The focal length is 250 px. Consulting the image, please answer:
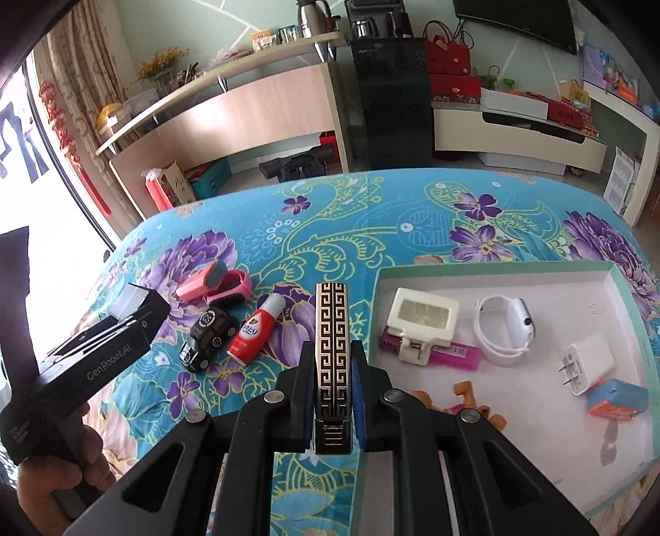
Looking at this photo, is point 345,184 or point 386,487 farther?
point 345,184

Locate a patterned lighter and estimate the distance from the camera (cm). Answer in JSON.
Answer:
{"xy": [332, 346], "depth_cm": 11.1}

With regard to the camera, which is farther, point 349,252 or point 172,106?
point 172,106

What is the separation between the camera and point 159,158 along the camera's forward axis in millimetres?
1208

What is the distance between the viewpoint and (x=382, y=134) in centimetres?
102.8

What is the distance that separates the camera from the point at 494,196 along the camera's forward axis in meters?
0.28

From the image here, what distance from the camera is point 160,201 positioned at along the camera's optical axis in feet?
3.80

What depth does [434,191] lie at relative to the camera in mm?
303

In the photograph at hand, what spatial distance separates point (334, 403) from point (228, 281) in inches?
8.31

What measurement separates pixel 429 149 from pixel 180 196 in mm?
1366

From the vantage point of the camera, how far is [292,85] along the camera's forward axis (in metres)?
0.99

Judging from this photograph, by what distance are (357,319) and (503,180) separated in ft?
1.02

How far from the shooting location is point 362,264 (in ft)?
0.84

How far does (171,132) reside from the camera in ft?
3.85

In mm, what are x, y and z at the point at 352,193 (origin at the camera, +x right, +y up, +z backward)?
(32, 123, -332)

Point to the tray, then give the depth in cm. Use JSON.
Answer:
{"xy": [487, 270], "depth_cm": 19.3}

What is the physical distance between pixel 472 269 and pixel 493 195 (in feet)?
0.56

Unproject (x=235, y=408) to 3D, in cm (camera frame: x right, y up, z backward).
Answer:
(-7.9, -10.5, -18.4)

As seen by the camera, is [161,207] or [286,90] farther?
[161,207]
